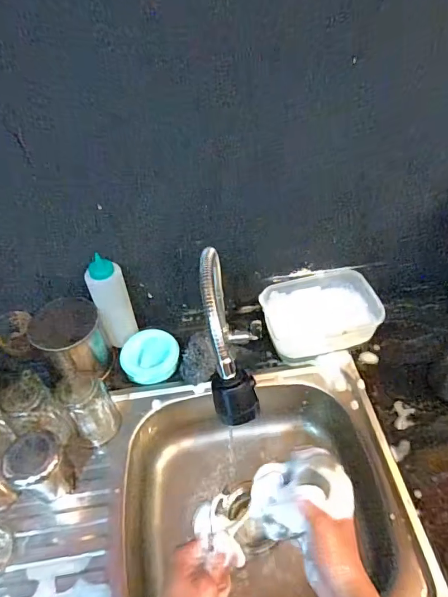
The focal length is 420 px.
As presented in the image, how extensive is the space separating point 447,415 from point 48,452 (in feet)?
2.00

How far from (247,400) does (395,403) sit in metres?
0.36

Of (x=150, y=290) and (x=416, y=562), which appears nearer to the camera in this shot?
(x=416, y=562)

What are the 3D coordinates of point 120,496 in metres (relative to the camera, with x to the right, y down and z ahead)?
(-0.151, 0.290, 0.625)

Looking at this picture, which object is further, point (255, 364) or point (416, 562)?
point (255, 364)

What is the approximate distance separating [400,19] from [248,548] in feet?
2.81

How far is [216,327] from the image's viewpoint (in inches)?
17.42

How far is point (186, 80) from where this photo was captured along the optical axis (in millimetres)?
726

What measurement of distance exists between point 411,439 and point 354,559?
287 mm

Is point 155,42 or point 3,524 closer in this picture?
point 3,524

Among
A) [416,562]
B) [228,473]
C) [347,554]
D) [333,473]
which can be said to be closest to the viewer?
[347,554]

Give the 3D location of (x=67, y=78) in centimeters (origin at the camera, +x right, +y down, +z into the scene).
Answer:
(-25.5, -35.9, 69.0)

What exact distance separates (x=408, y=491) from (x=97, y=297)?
0.56m

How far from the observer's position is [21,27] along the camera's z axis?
25.31 inches

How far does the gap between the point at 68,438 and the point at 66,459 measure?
38 mm

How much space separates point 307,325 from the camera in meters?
0.77

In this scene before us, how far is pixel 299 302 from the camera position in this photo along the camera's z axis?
0.79 m

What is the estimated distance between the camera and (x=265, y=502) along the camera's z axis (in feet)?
1.54

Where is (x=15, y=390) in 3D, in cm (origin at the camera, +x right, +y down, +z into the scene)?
(-31.0, 13.7, 63.6)

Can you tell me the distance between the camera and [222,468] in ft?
2.50

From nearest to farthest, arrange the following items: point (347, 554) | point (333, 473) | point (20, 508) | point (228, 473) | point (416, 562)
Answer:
point (347, 554)
point (333, 473)
point (416, 562)
point (20, 508)
point (228, 473)

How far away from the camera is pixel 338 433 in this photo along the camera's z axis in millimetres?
714

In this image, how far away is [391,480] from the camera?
61.2 cm
